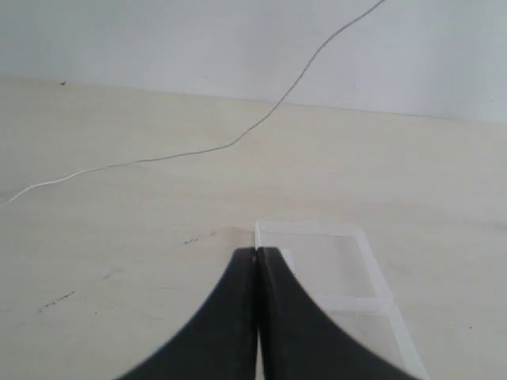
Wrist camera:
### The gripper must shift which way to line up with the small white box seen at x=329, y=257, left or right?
right

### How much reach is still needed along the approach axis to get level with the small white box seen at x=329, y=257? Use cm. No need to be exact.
approx. 23 centimetres

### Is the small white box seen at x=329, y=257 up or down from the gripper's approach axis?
down

